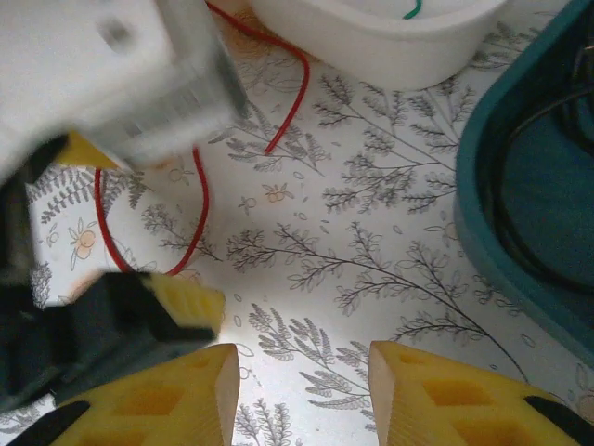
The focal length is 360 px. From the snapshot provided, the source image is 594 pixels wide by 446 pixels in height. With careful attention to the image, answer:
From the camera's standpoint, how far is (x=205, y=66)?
87mm

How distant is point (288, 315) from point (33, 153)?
12.8cm

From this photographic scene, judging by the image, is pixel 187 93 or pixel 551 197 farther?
pixel 551 197

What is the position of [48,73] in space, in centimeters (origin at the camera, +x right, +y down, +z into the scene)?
(-5.4, -3.2, 7.7)

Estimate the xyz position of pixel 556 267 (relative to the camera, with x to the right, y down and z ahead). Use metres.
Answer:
(0.118, 0.020, 0.165)

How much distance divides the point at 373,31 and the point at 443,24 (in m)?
0.026

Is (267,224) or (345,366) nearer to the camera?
(345,366)

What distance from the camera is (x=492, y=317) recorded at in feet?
0.553

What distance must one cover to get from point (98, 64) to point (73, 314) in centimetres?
7.4

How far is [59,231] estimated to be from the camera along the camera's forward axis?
224 mm

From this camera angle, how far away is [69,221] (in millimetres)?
225

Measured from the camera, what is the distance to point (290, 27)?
18.9cm

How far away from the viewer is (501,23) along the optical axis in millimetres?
199

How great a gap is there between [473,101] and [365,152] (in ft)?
0.209

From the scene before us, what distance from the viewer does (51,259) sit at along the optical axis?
221 mm

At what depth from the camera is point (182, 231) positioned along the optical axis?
0.208m

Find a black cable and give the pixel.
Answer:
(500, 224)

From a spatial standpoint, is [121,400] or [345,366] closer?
[121,400]
